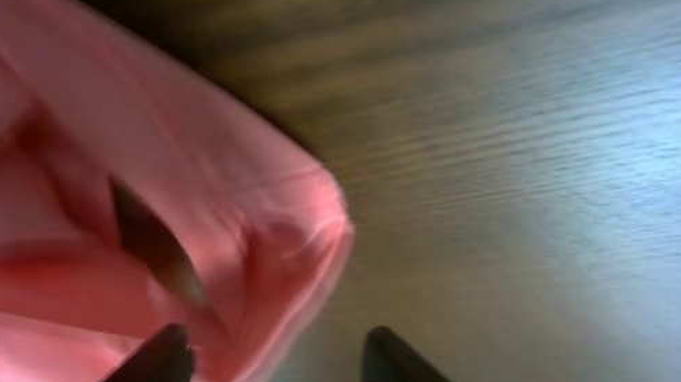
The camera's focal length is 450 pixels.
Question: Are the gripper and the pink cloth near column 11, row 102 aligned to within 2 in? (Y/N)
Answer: N

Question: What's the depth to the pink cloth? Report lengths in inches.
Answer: 4.5 in

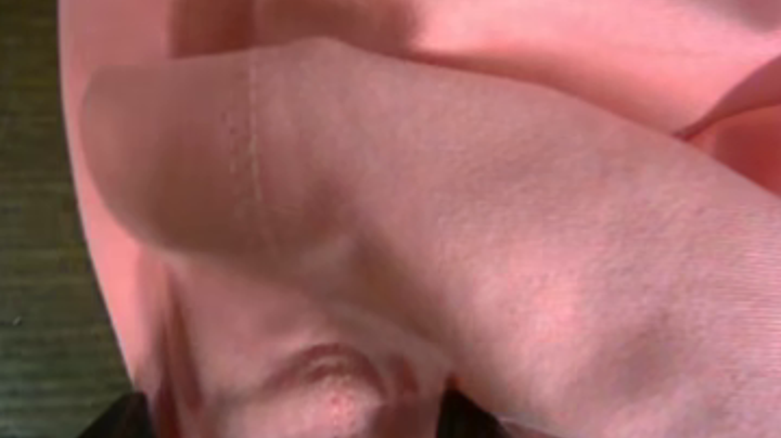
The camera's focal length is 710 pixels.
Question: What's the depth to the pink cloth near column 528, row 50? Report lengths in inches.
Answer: 3.6 in

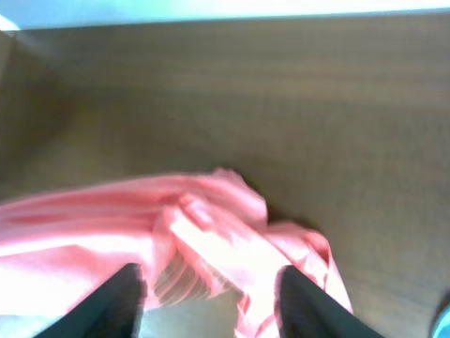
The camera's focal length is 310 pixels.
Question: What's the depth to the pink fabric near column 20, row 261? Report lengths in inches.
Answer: 9.7 in

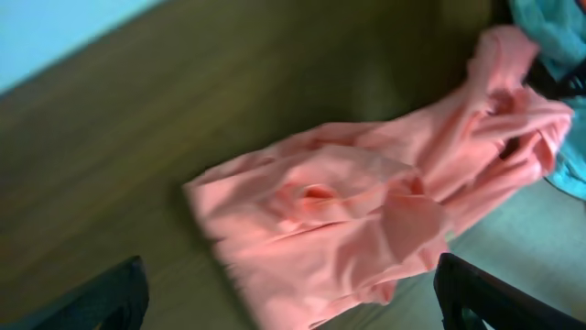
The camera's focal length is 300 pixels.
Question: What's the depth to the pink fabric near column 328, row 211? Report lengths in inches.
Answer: 7.4 in

